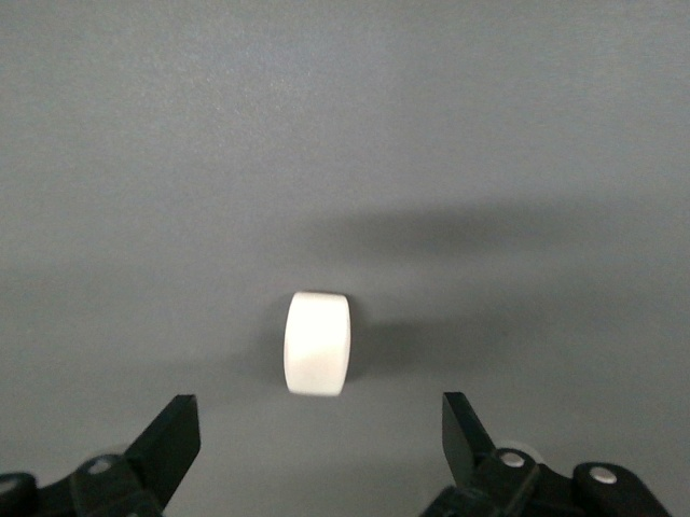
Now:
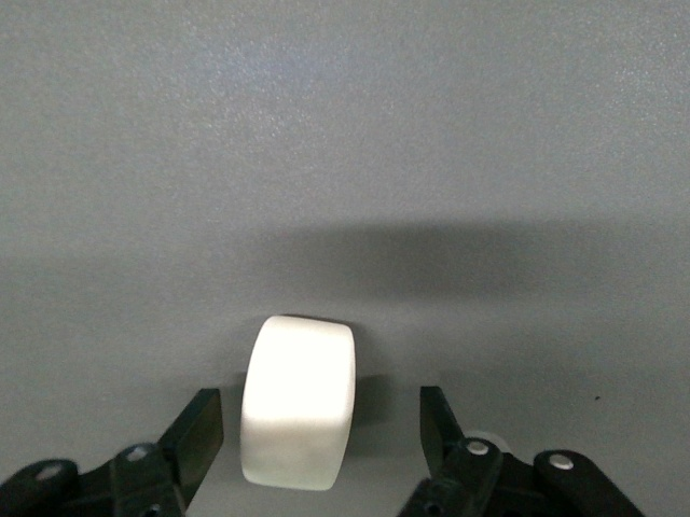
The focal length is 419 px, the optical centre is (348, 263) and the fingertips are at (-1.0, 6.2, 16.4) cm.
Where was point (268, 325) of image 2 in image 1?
[296, 299]
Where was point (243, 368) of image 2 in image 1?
[281, 331]
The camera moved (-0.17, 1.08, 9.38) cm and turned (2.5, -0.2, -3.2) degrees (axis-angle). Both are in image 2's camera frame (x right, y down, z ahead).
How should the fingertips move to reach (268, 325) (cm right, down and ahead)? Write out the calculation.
Match in image 1: (296, 299)
Lens distortion: small
Without the rotation = (296, 299) rotated by (-2.5, 0.2, 3.2) degrees = (295, 315)
Shift in x = 295 − 268 = 27 px
Pixels from centre = 295 − 348 = -53 px
Depth = (focal length × move right − pixels from centre × move ahead) ÷ shift = (419 × (-0.17) − (-53) × 9.38) ÷ 27 = (-71.23 − (-497.14)) ÷ 27 = 425.91 ÷ 27 = 15.8 cm
Right of the camera = (x − centre x) × depth ÷ focal length = (268 − 348) × 15.8 ÷ 419 = -3.0 cm
Down from the camera = (y − centre y) × depth ÷ focal length = (325 − 263) × 15.8 ÷ 419 = 2.3 cm
Offset = (right, down, depth) − fingertips = (-3.0, 2.3, 15.8) − (-1.0, 6.2, 16.4) = (-2.0, -3.9, -0.6) cm
Between the fingers? no
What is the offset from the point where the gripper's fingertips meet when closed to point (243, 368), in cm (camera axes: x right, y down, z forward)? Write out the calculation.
Match in image 1: (281, 331)
Lens distortion: small
Without the rotation = (281, 331) rotated by (-2.5, 0.2, 3.2) degrees = (278, 346)
Shift in x = 278 − 243 = 35 px
Pixels from centre = 278 − 348 = -70 px
Depth = (focal length × move right − pixels from centre × move ahead) ÷ shift = (419 × (-0.17) − (-70) × 9.38) ÷ 35 = (-71.23 − (-656.6)) ÷ 35 = 585.37 ÷ 35 = 16.7 cm
Right of the camera = (x − centre x) × depth ÷ focal length = (243 − 348) × 16.7 ÷ 419 = -4.2 cm
Down from the camera = (y − centre y) × depth ÷ focal length = (368 − 263) × 16.7 ÷ 419 = 4.2 cm
Offset = (right, down, depth) − fingertips = (-4.2, 4.2, 16.7) − (-1.0, 6.2, 16.4) = (-3.2, -2.0, 0.3) cm
Between the fingers? no
